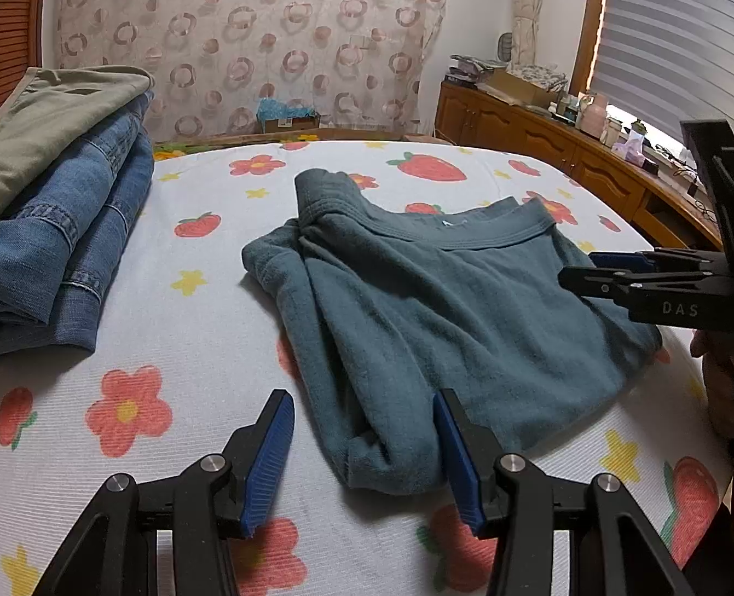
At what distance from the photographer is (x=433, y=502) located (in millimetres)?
103

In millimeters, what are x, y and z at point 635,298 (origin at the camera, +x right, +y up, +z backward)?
(143, 2, -139)

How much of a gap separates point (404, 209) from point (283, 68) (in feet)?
5.976

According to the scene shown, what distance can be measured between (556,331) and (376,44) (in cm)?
205.4

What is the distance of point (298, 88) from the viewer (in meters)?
1.631

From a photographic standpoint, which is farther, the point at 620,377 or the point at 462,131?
the point at 462,131

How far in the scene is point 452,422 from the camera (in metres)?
0.093

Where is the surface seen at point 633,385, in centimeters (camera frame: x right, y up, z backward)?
(16.0, -4.9, -15.1)

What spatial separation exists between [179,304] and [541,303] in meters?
0.189

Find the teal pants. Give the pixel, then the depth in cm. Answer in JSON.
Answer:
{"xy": [426, 301], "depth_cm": 14.1}

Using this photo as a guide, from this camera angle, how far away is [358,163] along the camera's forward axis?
1.034 ft

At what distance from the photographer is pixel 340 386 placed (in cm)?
12.1

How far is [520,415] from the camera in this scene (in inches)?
4.49

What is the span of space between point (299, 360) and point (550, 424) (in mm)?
105

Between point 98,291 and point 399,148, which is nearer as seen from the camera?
point 98,291

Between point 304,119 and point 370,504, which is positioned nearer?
point 370,504

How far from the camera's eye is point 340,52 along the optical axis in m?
1.551

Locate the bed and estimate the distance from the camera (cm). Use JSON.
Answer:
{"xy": [163, 345], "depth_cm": 13.6}

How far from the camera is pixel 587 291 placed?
6.48 inches
